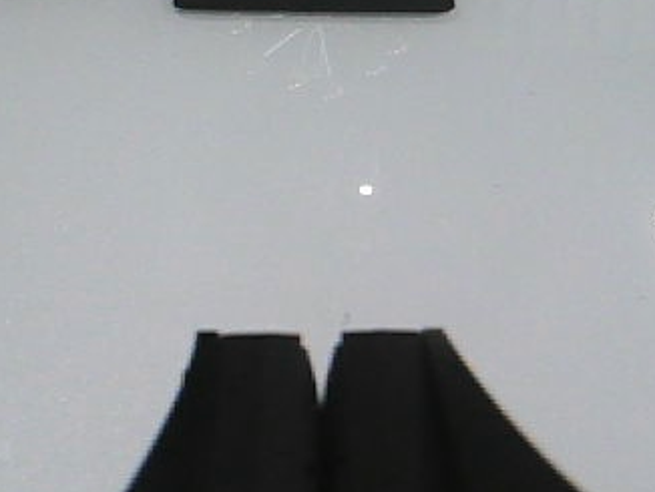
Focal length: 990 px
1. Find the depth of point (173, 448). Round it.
0.10 meters.
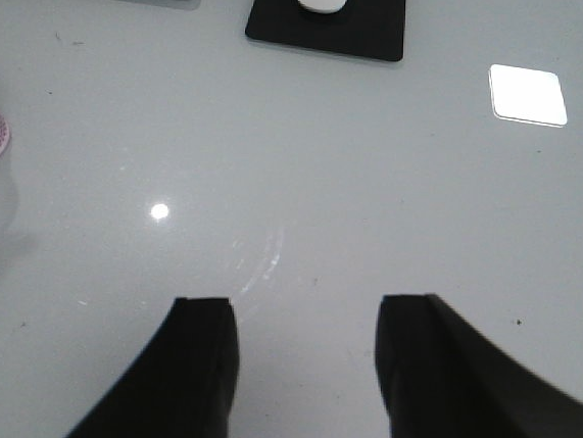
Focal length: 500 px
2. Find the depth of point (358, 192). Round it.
0.42 meters.
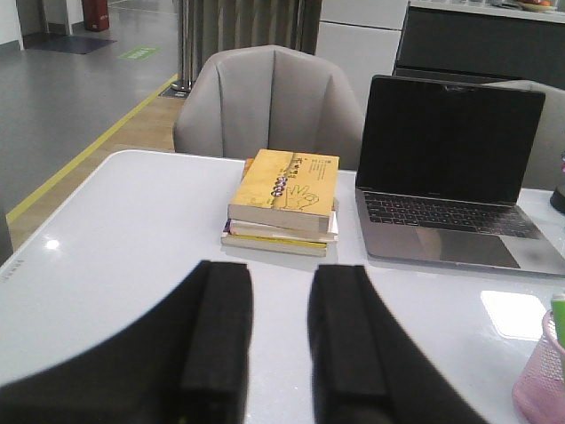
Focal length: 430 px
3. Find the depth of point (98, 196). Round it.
0.72 meters.
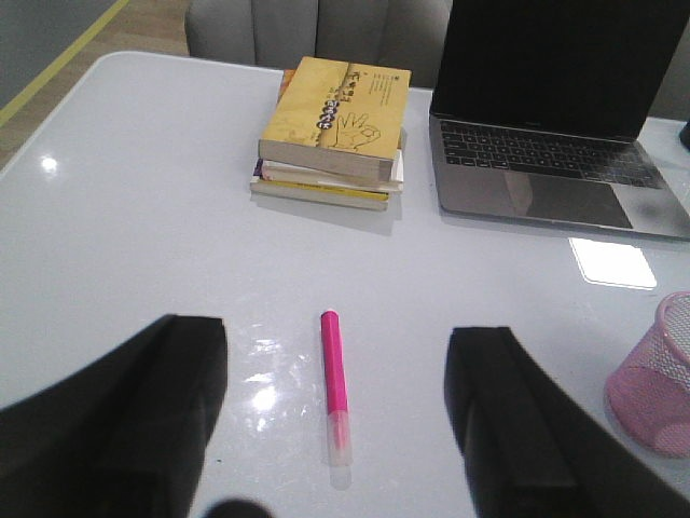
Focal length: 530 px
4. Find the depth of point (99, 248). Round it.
0.50 meters.
